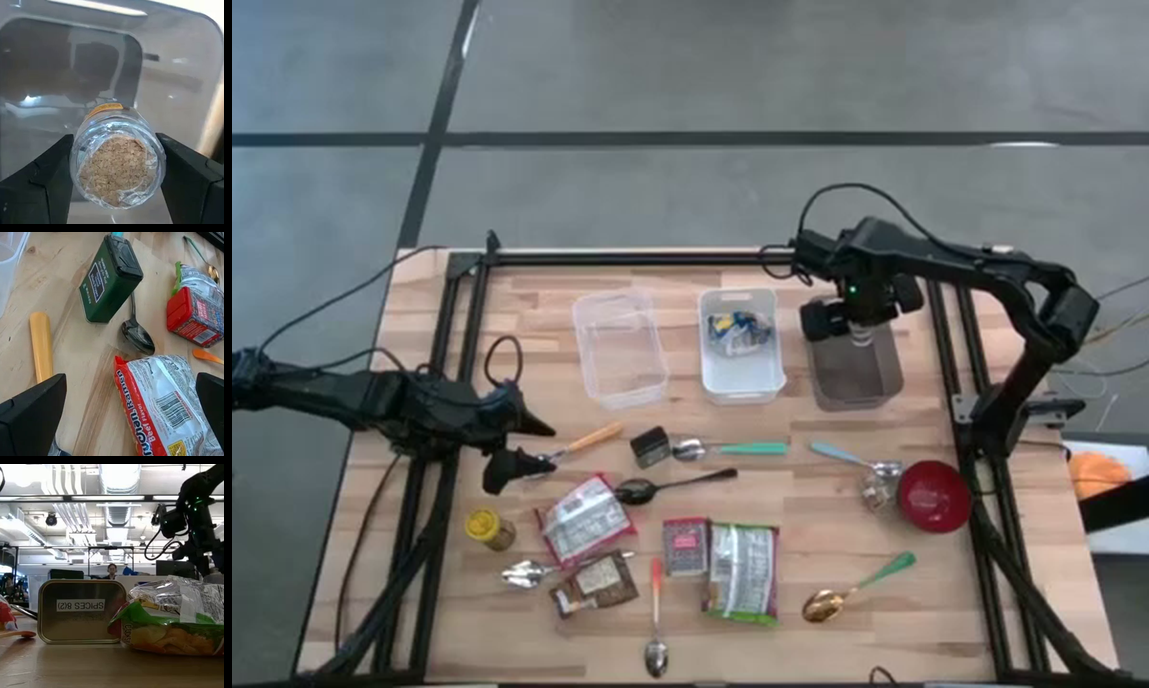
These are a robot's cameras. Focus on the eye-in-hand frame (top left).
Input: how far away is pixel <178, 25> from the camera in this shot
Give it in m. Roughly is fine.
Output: 0.19 meters.
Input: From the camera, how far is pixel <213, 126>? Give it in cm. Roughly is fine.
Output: 24 centimeters.
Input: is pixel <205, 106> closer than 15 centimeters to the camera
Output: No.
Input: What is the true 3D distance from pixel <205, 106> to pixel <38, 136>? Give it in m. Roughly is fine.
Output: 0.18 meters.
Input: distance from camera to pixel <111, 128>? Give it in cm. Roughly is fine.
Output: 9 centimeters.
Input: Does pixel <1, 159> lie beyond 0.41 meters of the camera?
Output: No.
